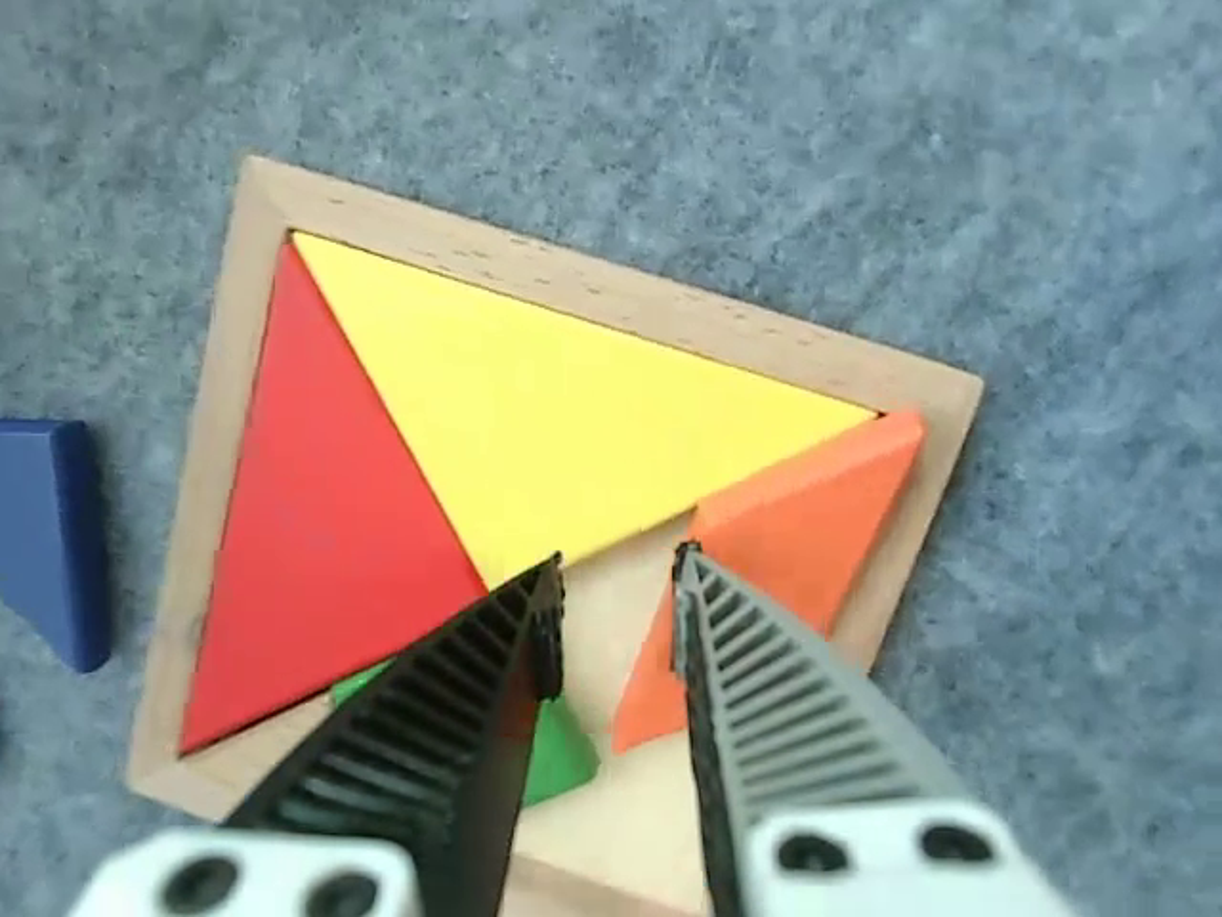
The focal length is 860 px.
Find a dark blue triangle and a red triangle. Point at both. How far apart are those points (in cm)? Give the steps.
Dark blue triangle: at (52, 549), depth: about 15.9 cm
Red triangle: at (340, 558), depth: about 15.0 cm
Difference across the image: about 5.6 cm
Depth difference = 15.9 - 15.0 = 0.9 cm
Total distance = sqrt(difference across the image^2 + depth difference^2) = sqrt(5.6^2 + 0.9^2) = 5.7 cm
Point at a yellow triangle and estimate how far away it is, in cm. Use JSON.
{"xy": [558, 430], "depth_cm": 13.9}
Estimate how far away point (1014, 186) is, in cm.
13.1
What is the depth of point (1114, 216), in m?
0.130
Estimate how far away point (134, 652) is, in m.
0.172
